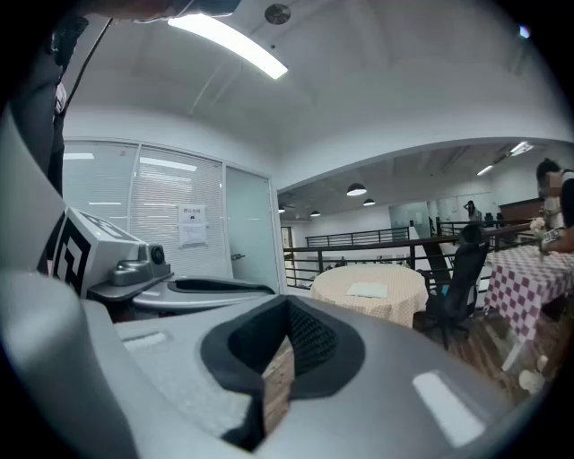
How far away does the black railing located at <359, 239> sit from the point where this was shot? Use m. Roughly is fine.
7.4

Assess if the point at <172, 255> is at a larger distance from the camera than the point at <294, 132>. Return a boolean.
false

Find the difference in distance from the camera, the point at <302, 108> versus the round cloth-covered table located at <369, 301>. Use m. Roughly is fine.
1.5

Compare the depth of the point at <206, 113> and the point at <387, 286>. Which is farther?
point at <206, 113>

Let me check the distance from the round cloth-covered table located at <369, 301> to the black railing located at <359, 239>. Use m. Roughly is fine.
7.6

What distance is there between the point at <172, 255> and the point at <272, 210>? Use m. Roughly is fine.
1.8

